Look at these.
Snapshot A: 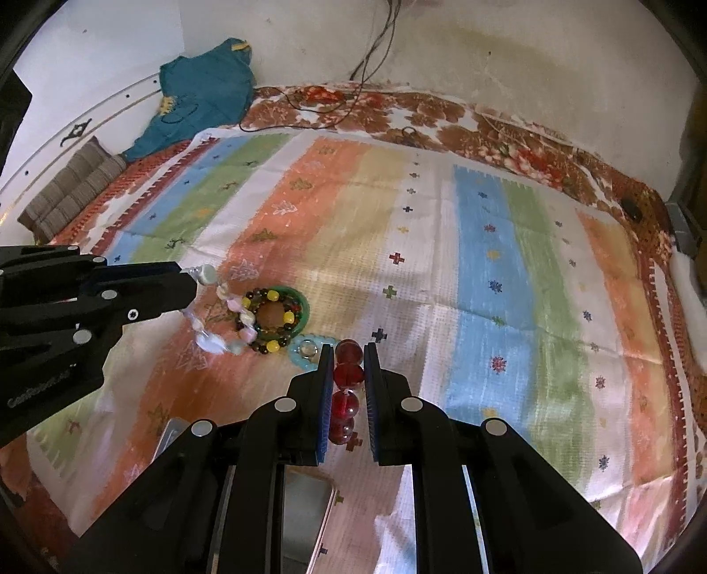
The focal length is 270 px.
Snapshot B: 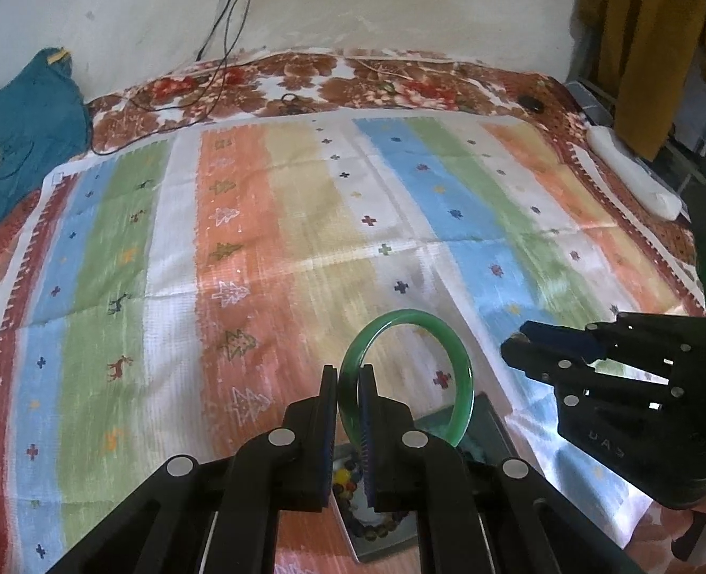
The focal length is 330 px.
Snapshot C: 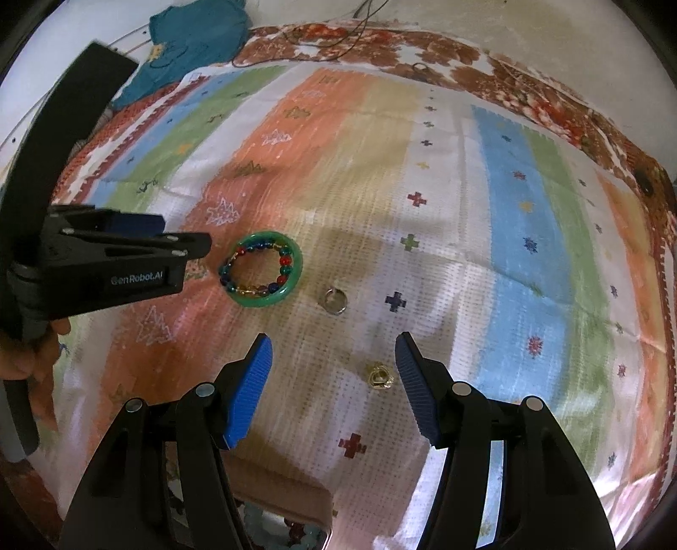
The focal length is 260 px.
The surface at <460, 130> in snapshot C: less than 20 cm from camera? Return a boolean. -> false
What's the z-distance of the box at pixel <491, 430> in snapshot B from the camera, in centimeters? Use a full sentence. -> The camera sees the box at pixel <491, 430> in snapshot B at a depth of 22.1 cm.
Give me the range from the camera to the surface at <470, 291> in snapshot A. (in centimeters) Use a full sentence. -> Looking through the camera, the surface at <470, 291> in snapshot A is about 32.3 cm away.
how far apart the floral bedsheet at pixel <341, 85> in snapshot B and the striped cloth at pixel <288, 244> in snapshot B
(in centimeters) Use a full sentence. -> In the real scene, the floral bedsheet at pixel <341, 85> in snapshot B and the striped cloth at pixel <288, 244> in snapshot B are separated by 56.3 cm, point to point.
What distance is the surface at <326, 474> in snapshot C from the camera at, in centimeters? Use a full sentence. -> The estimated depth of the surface at <326, 474> in snapshot C from the camera is 14.6 cm.
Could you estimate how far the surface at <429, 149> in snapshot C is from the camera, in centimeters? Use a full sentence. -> Relative to the camera, the surface at <429, 149> in snapshot C sits at a depth of 28.8 cm.
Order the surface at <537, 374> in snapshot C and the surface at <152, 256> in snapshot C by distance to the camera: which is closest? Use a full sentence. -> Of the surface at <152, 256> in snapshot C and the surface at <537, 374> in snapshot C, the one nearer the lens is the surface at <152, 256> in snapshot C.
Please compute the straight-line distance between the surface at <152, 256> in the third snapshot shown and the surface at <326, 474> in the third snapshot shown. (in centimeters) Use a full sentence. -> In the real scene, the surface at <152, 256> in the third snapshot shown and the surface at <326, 474> in the third snapshot shown are separated by 17.4 cm, point to point.
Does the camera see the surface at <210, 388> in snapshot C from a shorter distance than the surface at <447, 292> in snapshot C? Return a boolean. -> true
